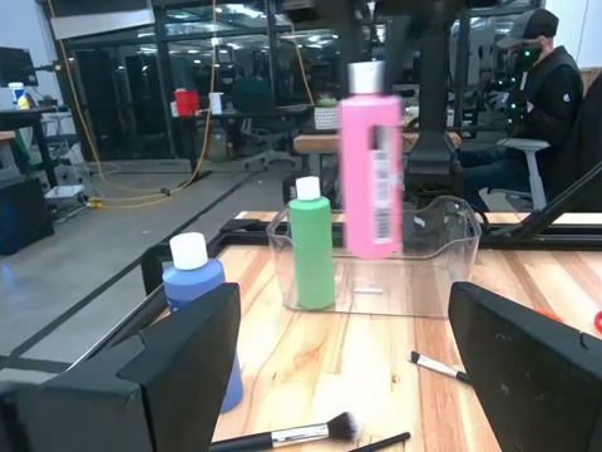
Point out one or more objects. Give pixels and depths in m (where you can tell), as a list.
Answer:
- pink bottle [370,176]: 0.333 m
- clear tub [437,258]
- green bottle [312,245]: 0.479 m

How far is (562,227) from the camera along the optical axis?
66.4 cm

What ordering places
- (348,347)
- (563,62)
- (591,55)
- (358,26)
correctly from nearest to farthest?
(358,26) → (348,347) → (563,62) → (591,55)

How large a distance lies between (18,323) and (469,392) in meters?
2.407

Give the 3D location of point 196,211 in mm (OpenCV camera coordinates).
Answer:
(-925, -127, 3641)

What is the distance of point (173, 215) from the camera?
140.95 inches

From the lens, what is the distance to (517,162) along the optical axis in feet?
6.687

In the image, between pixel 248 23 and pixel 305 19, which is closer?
pixel 305 19

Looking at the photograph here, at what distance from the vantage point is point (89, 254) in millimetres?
2929

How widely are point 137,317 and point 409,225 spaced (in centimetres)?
41.6

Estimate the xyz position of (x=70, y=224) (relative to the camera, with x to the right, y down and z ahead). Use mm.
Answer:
(-1983, -15, 3555)

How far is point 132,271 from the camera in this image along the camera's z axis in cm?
260.4

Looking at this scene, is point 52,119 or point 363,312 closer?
point 363,312

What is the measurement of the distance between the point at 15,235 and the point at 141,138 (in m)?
2.260

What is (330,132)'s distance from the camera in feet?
6.638

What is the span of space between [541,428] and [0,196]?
3.621m

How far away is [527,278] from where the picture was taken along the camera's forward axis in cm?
55.3

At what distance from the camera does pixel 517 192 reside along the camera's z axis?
205.2 centimetres
